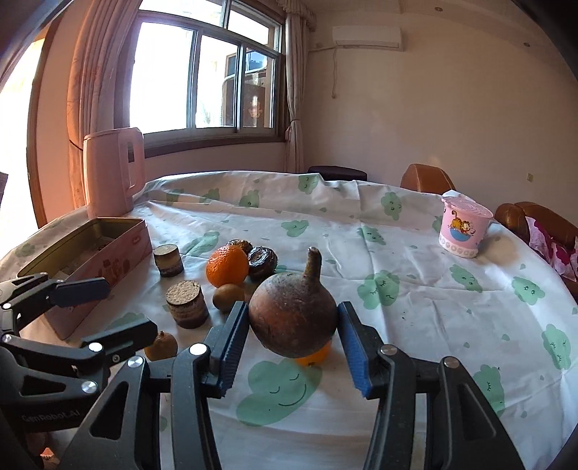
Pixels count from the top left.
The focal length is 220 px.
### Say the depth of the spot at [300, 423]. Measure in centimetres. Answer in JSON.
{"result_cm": 10.5}

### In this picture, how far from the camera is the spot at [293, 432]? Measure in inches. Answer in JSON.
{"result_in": 3.9}

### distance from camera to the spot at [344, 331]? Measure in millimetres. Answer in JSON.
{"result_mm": 99}

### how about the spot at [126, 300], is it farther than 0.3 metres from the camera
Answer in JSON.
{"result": false}

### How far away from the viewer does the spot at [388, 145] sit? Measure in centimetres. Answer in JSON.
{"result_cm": 204.5}

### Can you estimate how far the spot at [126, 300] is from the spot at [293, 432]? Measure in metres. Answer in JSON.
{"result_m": 0.206}

